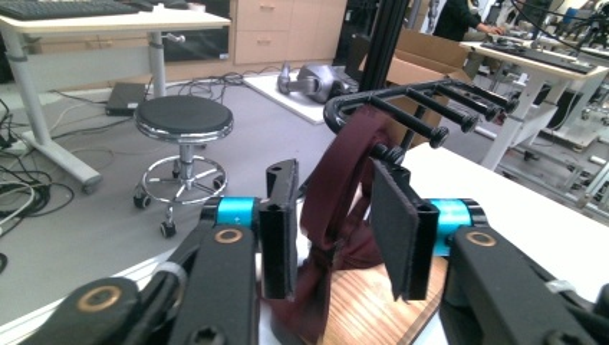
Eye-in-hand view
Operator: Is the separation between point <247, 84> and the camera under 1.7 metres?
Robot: No
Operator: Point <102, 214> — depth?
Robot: Approximately 115.3 centimetres
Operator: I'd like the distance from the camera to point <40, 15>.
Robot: Approximately 88.9 centimetres
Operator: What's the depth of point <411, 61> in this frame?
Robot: Approximately 205.3 centimetres
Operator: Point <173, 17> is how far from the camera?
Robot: Approximately 122.5 centimetres
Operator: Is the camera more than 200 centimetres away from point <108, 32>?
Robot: No
